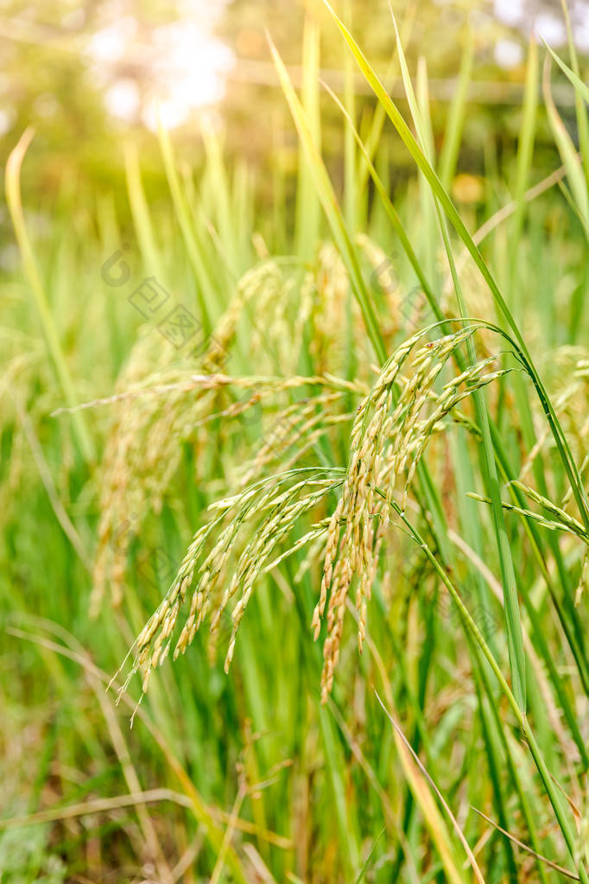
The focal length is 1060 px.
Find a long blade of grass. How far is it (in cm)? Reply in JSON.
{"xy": [483, 422], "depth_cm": 50.3}
